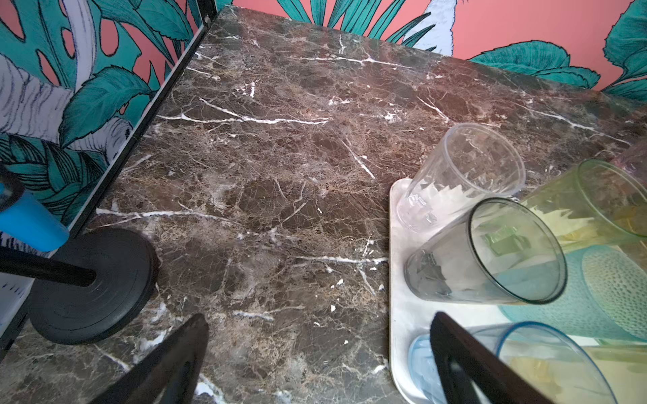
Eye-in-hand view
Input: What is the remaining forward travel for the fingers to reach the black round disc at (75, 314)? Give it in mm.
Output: 92 mm
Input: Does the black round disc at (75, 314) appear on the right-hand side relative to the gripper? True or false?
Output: False
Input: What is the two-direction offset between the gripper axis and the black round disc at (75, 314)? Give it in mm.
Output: 246 mm to the left / 117 mm down
